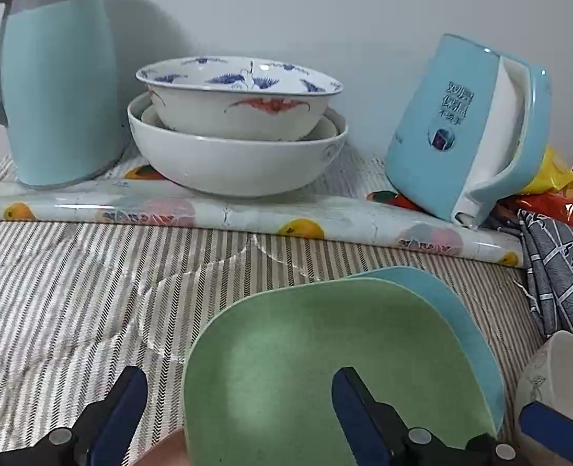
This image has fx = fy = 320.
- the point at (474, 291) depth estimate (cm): 27.1
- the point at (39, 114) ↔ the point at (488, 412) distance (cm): 37.8
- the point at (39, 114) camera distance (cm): 20.7
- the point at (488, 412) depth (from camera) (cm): 11.9
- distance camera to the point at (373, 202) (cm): 30.3
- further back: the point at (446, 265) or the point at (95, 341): point at (446, 265)
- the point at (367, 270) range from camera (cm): 25.6
